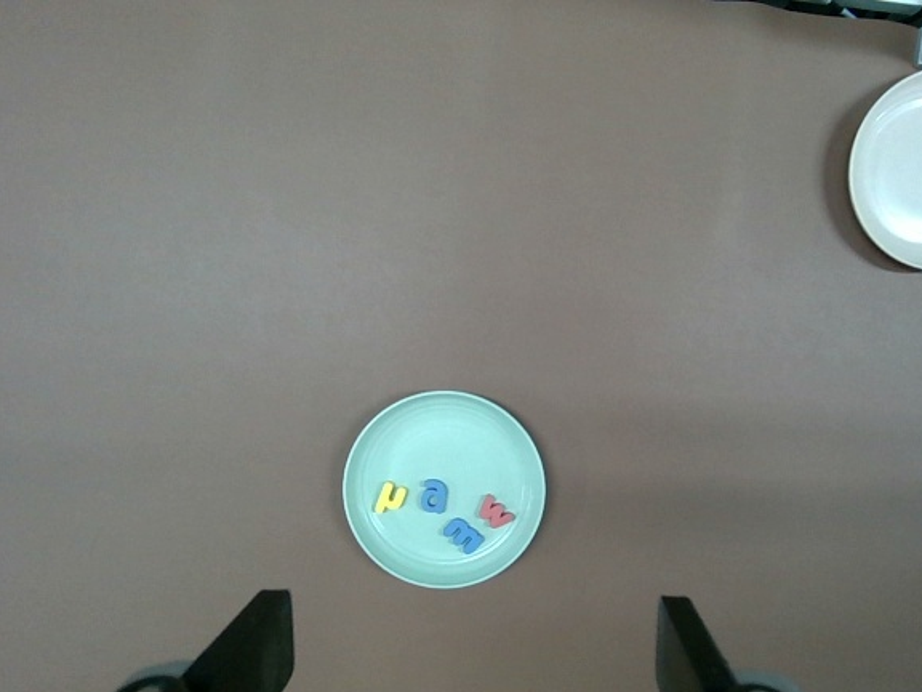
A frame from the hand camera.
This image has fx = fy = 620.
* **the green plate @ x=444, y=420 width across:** 20.3 cm
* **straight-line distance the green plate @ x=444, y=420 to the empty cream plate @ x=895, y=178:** 52.6 cm
